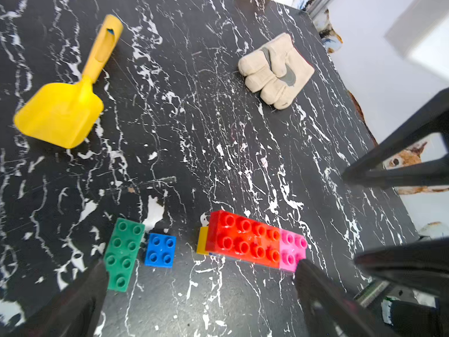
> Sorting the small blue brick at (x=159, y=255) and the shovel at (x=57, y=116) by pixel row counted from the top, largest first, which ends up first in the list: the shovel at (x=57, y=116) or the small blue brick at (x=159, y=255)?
the small blue brick
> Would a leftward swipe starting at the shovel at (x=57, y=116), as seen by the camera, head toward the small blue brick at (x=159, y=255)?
no
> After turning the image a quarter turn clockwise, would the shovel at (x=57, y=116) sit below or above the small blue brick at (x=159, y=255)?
above
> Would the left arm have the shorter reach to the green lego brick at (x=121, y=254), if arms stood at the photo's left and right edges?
yes
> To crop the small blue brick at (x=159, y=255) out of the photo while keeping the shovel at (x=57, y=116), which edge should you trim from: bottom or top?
bottom
